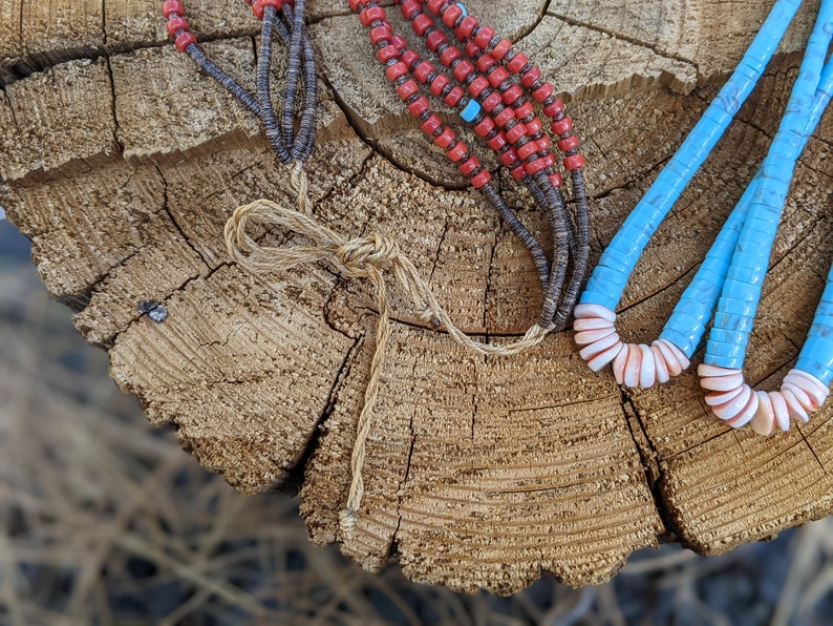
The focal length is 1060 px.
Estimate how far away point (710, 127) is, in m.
0.270
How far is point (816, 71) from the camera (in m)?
0.271
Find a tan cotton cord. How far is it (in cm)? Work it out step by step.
Pixel: (350, 266)
Edges: (265, 200), (483, 354)
Size in the image = sqrt((483 - 265)**2 + (354 - 200)**2) = 267 px
True size ~ 6.5 cm
Depth = focal length * true size / size in the image = 1060 * 6.5 / 267 = 25.8 cm
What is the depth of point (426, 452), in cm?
26.3
